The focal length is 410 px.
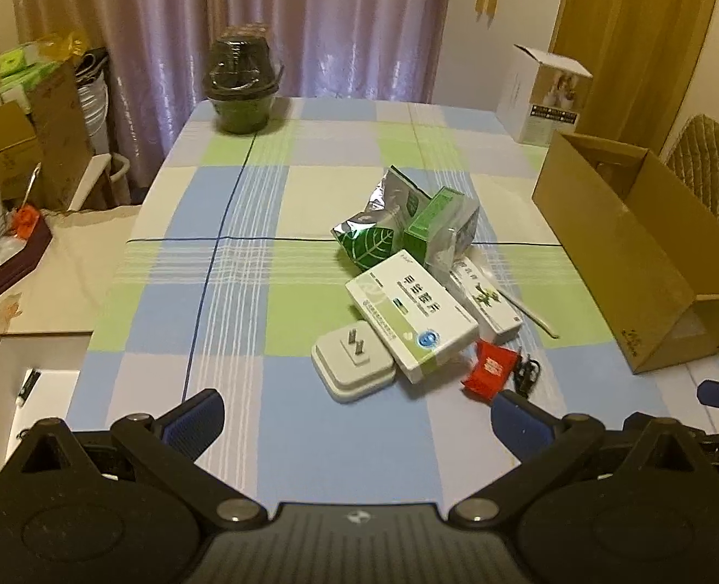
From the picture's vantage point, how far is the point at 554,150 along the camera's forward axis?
516 millimetres

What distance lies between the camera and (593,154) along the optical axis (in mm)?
531

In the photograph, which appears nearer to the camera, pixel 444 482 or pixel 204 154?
pixel 444 482

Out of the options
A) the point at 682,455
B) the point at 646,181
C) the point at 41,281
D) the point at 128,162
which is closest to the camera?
the point at 682,455

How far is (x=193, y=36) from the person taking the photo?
1.201 metres

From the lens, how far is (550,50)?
0.717 m

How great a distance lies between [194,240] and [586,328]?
477 mm

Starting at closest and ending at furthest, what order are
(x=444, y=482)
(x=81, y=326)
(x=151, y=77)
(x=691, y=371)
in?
(x=444, y=482) < (x=691, y=371) < (x=81, y=326) < (x=151, y=77)

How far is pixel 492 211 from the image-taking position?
55.8cm

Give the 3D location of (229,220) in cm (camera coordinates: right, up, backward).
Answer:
(-16.4, 9.1, -49.5)

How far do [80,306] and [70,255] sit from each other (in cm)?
18.5

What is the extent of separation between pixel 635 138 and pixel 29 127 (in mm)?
1617

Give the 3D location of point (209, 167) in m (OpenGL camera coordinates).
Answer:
(-0.227, 0.189, -0.573)

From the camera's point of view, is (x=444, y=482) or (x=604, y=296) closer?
(x=444, y=482)

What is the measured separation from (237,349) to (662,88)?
117.1 cm

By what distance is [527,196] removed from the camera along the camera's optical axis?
0.599 m

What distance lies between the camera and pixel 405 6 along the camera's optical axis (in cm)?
126.9

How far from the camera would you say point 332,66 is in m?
1.460

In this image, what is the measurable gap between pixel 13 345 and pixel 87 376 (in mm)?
394

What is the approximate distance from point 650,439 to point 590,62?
3.229ft

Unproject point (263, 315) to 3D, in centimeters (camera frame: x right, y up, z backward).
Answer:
(-9.5, -2.3, -40.0)

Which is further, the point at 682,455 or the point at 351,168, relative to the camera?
the point at 351,168

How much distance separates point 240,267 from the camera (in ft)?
1.450
